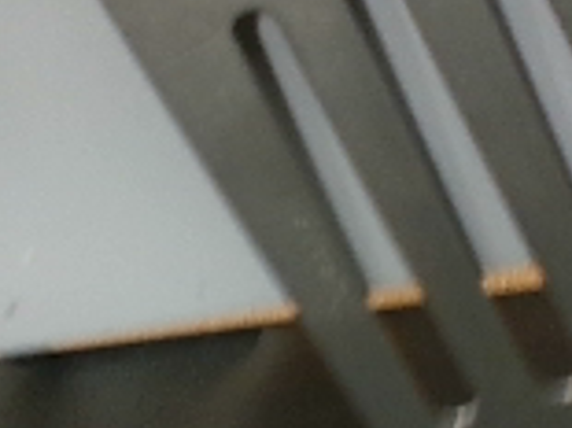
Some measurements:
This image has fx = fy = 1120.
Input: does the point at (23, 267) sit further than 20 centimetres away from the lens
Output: no
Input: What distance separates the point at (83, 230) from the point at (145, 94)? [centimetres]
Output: 1.7 centimetres
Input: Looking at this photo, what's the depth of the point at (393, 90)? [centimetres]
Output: 10.0 centimetres
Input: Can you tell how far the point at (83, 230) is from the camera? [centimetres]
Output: 11.5 centimetres
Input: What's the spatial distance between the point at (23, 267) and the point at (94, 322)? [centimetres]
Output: 1.0 centimetres
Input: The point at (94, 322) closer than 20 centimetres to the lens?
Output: yes
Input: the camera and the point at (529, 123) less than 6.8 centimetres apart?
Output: no
